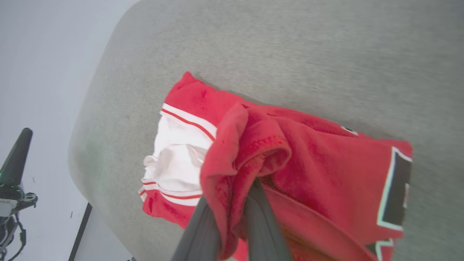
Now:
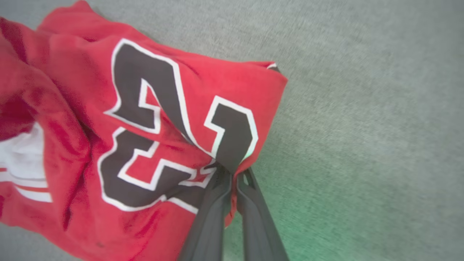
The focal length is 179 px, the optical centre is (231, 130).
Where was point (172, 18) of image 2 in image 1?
[273, 73]
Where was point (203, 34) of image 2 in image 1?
[301, 82]
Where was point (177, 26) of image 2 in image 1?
[279, 79]
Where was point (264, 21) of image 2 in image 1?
[352, 62]
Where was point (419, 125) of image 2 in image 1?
out of view
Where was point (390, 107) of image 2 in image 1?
out of view
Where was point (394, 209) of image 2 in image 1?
out of view
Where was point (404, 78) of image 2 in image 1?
out of view
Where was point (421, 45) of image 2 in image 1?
out of view
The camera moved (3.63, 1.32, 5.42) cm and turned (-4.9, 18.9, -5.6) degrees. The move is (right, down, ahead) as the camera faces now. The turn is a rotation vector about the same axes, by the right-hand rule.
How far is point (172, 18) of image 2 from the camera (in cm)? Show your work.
Match in image 1: (273, 73)
Lens distortion: small
With the camera's turn undone = (273, 73) rotated by (4.9, -18.9, 5.6) degrees = (220, 59)
Disparity in x = 220 - 172 = 48 px
Pixels from centre = 220 - 231 = -11 px
Depth = (focal length * move right - pixels from centre * move ahead) / disparity = (179 * 3.63 - (-11) * 5.42) / 48 = (649.77 - (-59.62)) / 48 = 709.39 / 48 = 14.8 cm
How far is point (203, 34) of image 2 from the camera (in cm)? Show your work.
Match in image 1: (301, 82)
Lens distortion: small
With the camera's turn undone = (301, 82) rotated by (4.9, -18.9, 5.6) degrees = (244, 73)
Disparity in x = 244 - 203 = 41 px
Pixels from centre = 244 - 231 = 13 px
Depth = (focal length * move right - pixels from centre * move ahead) / disparity = (179 * 3.63 - 13 * 5.42) / 41 = (649.77 - 70.46) / 41 = 579.31 / 41 = 14.1 cm
